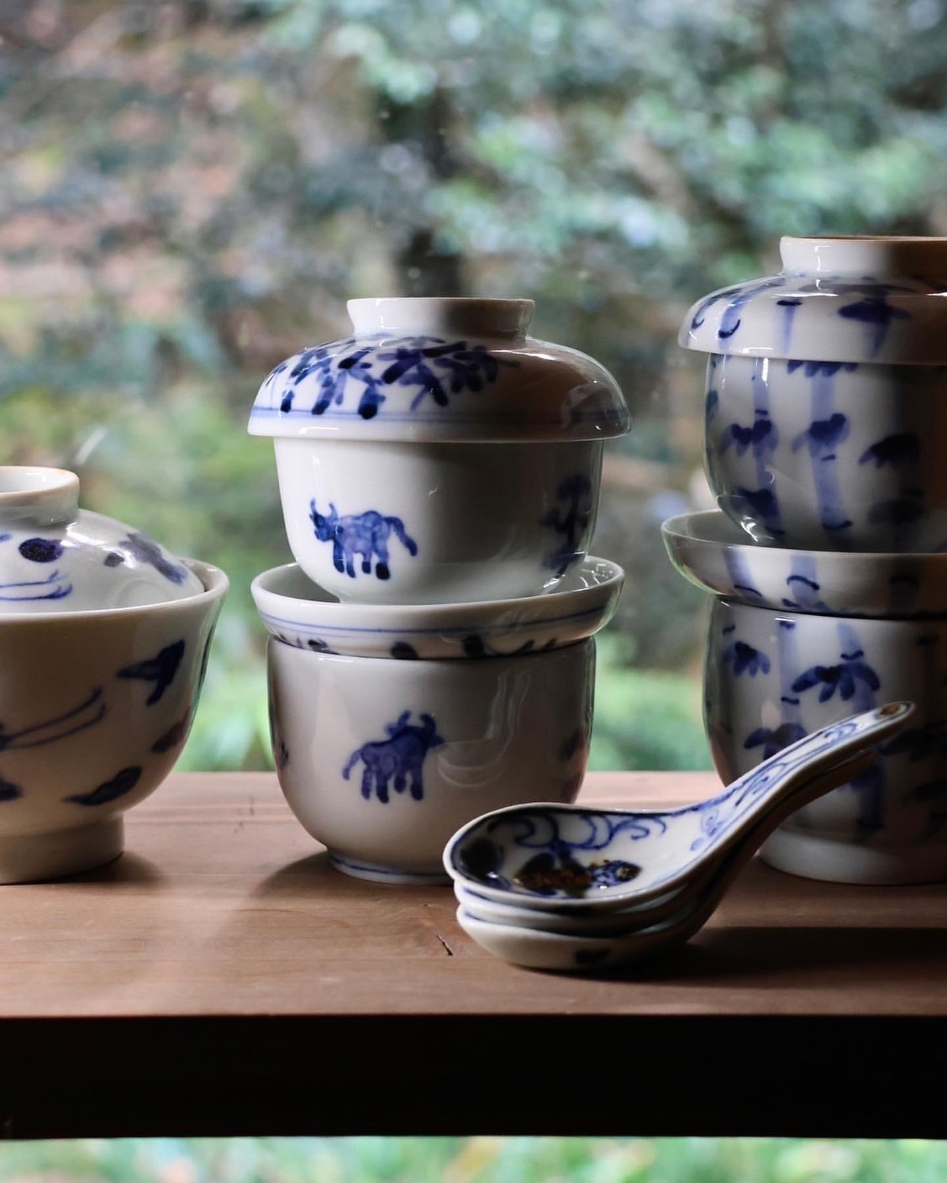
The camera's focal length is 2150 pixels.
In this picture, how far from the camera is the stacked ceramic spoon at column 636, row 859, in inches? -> I'd estimate 19.3 inches.
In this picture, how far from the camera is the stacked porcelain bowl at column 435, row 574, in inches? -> I'd estimate 19.3 inches.
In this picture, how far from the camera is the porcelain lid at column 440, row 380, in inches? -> I'd estimate 18.7 inches.
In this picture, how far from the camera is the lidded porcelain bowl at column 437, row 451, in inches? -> I'd estimate 18.9 inches.
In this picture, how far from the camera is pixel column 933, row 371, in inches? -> I'd estimate 19.3 inches.
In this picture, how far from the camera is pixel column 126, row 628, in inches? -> I'd estimate 19.0 inches.
